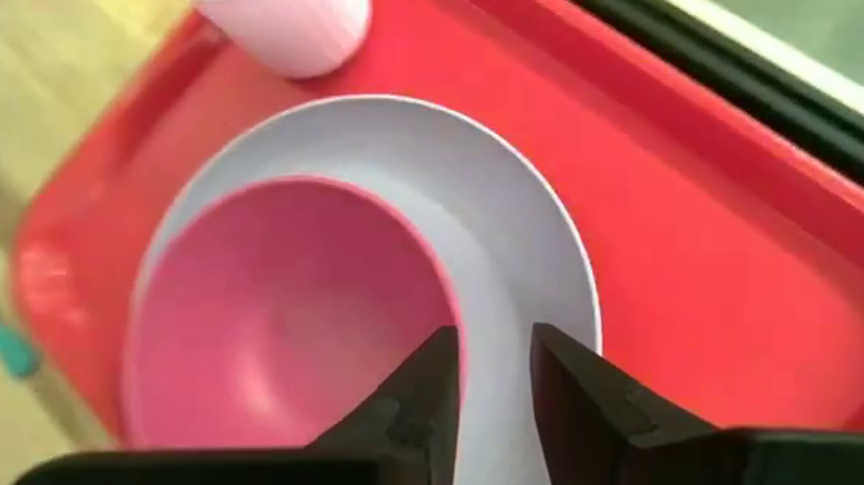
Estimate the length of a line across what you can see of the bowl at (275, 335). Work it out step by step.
Physical span ≈ 14.9 cm
Opposite edges: (128, 438), (391, 214)
Apparent span = √((391 − 128)² + (438 − 214)²) = 345 px
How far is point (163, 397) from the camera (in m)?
0.215
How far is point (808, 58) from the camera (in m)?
0.251
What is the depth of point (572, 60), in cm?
27.3
